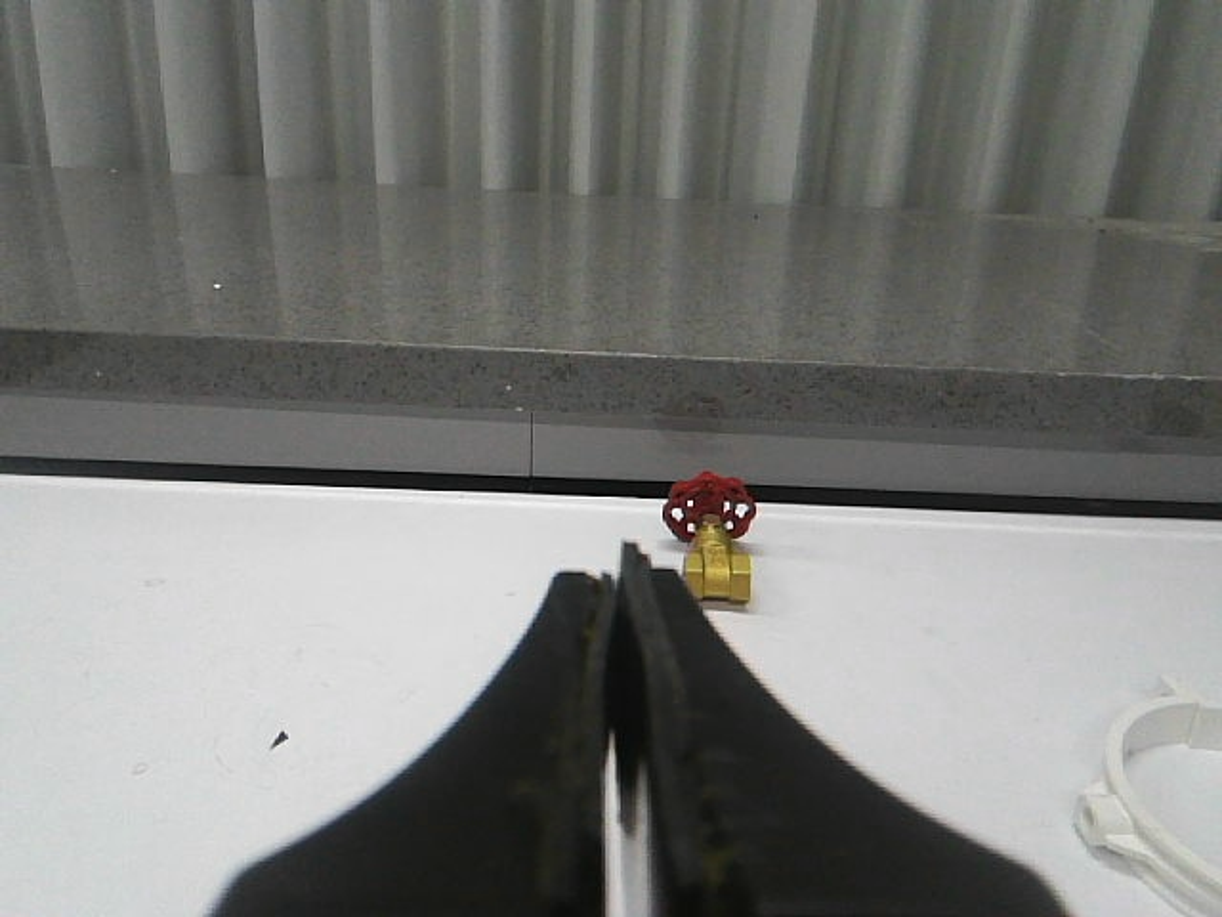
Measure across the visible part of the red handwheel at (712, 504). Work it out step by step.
Physical size: about 5.2 cm
Endpoints: (662, 508), (754, 501)
Size in the image = sqrt((754 - 662)^2 + (508 - 501)^2) = 92 px
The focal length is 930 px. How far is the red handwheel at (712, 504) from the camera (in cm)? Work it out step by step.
Depth = focal length * physical size / size in the image = 930 * 5.2 / 92 = 52.6 cm
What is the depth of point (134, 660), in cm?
43.1
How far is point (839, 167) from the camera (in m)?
1.112
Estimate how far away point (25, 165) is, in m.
1.141
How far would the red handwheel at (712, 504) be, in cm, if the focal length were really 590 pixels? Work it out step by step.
Depth = focal length * physical size / size in the image = 590 * 5.2 / 92 = 33.3 cm
